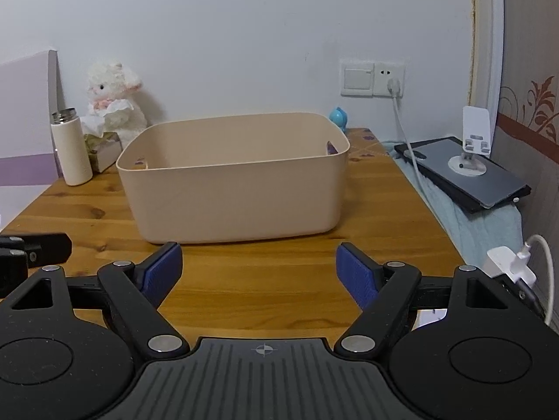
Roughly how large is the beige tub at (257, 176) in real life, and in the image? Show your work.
Actual size ≈ 26.2 cm
Opposite edges: (123, 185), (345, 171)
Size in the image = √((345 - 123)² + (185 - 171)²) = 222 px
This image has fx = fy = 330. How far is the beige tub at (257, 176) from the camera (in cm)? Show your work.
Depth = focal length × actual size / size in the image = 330 × 26.2 / 222 = 38.9 cm
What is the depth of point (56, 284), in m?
0.072
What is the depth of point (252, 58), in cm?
77.0
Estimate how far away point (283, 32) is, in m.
0.740
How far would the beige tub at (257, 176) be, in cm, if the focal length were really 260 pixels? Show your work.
Depth = focal length × actual size / size in the image = 260 × 26.2 / 222 = 30.7 cm
